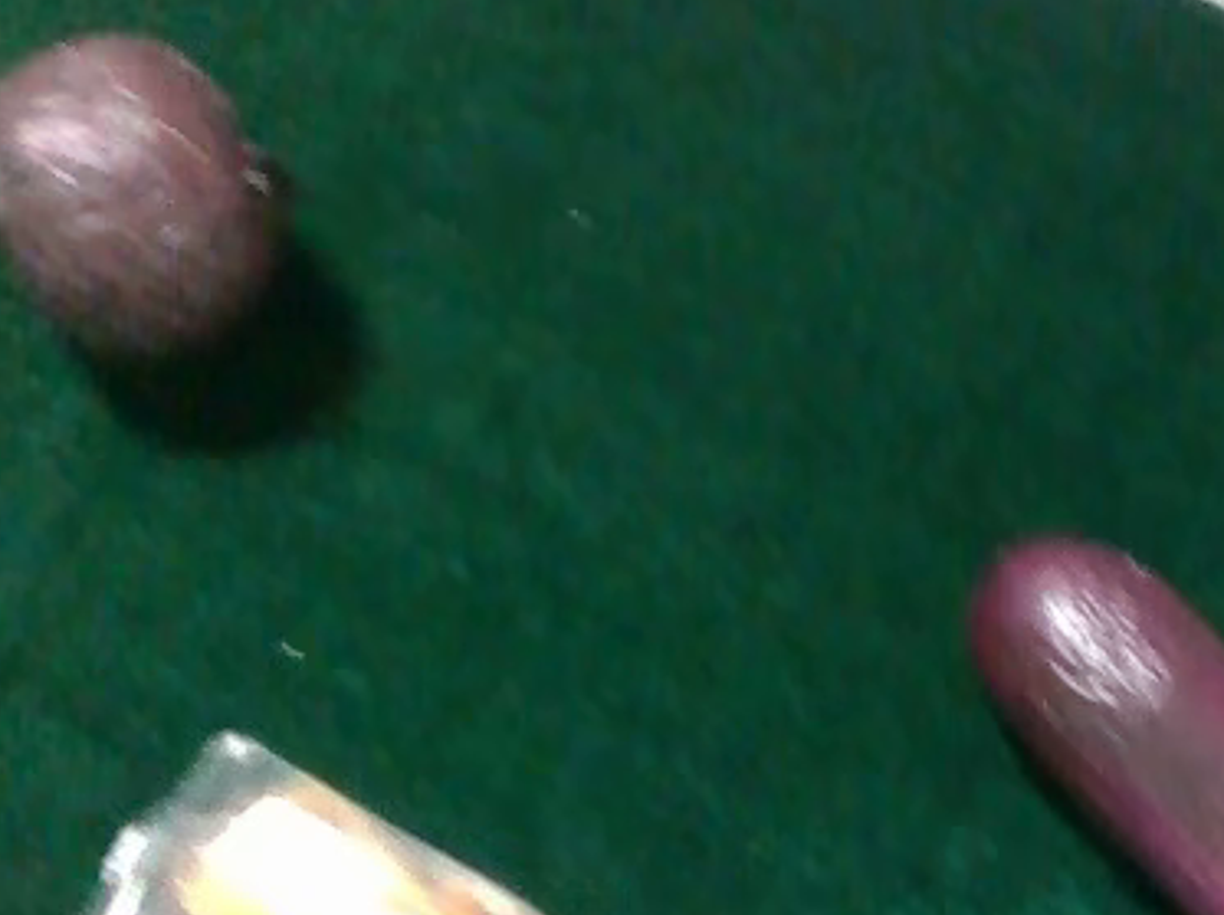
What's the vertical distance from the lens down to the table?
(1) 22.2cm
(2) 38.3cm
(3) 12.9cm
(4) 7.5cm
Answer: 2
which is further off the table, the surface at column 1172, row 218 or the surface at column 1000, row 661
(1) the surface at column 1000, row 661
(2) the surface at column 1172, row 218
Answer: 1
